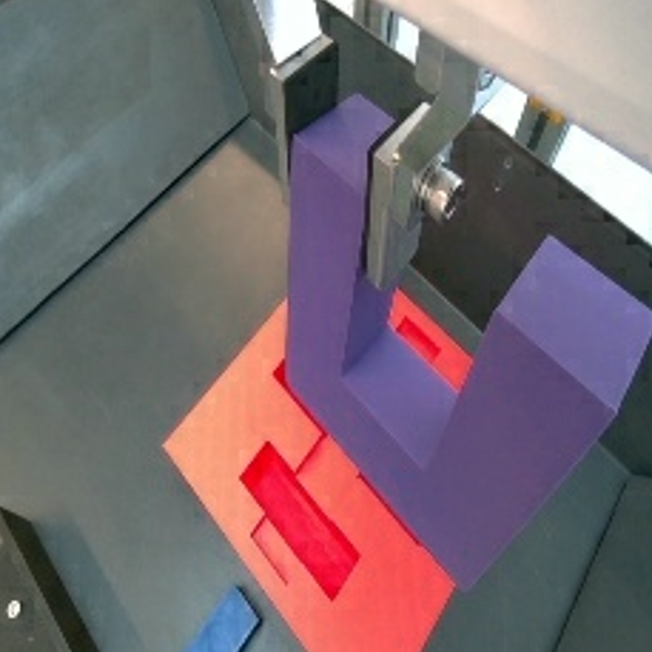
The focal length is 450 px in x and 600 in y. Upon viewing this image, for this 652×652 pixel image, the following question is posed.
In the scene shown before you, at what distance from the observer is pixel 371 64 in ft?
1.442

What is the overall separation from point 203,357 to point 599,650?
1.299 feet

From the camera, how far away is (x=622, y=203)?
64.8cm

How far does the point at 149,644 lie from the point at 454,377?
0.311 meters

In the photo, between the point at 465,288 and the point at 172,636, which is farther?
the point at 465,288

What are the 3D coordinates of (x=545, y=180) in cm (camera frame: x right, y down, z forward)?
(18.8, -9.4, 37.8)

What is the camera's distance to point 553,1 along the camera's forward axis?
0.062m

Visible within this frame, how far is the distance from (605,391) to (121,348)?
1.517 ft

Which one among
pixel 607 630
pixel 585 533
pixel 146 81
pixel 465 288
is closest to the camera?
pixel 607 630

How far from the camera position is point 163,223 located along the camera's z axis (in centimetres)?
52.8

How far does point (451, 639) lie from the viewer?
37.5cm

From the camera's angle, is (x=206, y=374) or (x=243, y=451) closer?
(x=243, y=451)

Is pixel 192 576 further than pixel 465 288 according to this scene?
No

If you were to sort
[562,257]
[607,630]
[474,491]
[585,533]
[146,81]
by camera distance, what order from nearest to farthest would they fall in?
[562,257] < [474,491] < [607,630] < [585,533] < [146,81]

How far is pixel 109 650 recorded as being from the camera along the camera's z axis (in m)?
0.368

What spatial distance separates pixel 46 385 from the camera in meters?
0.451

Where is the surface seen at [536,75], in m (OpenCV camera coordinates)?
(0.033, -0.029, 0.068)

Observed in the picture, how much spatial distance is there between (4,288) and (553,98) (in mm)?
543

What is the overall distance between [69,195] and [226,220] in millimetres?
172

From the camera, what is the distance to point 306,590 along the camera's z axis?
0.336 metres

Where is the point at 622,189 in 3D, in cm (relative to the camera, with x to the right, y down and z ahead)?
(44.6, -15.4, 66.3)

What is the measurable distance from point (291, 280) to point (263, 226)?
0.373m

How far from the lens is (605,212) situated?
351 mm
